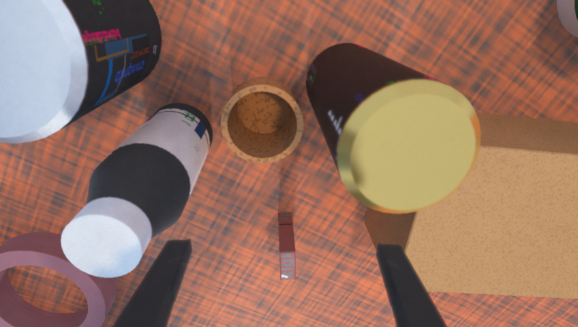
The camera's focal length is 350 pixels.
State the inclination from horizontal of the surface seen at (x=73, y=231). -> about 0°
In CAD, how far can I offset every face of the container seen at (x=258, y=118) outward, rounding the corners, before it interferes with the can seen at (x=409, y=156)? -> about 0.007 m
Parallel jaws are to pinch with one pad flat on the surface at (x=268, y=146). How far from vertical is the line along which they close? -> about 86°
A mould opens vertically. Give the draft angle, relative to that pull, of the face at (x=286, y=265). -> about 90°
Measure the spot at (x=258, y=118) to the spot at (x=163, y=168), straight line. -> about 0.098 m
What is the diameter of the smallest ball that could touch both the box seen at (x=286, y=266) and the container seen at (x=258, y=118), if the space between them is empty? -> about 0.064 m
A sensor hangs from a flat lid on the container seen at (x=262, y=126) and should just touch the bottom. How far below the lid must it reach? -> about 0.039 m
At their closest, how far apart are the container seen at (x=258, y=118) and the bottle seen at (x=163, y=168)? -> about 0.016 m
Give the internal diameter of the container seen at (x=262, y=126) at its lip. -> about 0.042 m
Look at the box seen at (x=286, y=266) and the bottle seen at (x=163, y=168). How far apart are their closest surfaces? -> about 0.075 m
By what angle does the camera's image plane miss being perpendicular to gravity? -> about 24°
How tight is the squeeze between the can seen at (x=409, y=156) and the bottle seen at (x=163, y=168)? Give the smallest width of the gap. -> about 0.073 m
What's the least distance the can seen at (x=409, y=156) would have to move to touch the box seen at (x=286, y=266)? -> about 0.085 m
